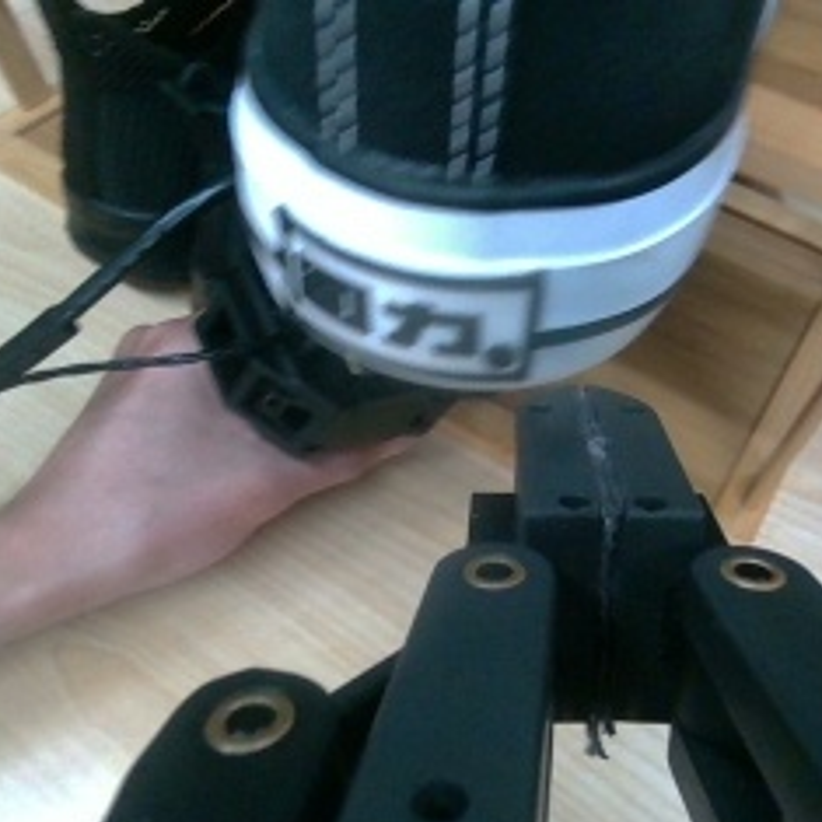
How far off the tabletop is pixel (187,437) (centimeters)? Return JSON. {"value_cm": 7.2}
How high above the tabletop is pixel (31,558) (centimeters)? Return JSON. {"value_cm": 6.6}
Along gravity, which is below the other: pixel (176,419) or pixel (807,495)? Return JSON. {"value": "pixel (807,495)"}
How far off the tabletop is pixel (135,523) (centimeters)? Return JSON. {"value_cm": 6.5}
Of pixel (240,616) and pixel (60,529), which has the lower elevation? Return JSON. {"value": "pixel (240,616)"}
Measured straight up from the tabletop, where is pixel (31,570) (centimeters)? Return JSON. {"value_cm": 6.5}
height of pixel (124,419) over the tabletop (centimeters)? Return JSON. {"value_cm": 7.7}
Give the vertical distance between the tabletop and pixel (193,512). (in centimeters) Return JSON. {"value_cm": 6.0}
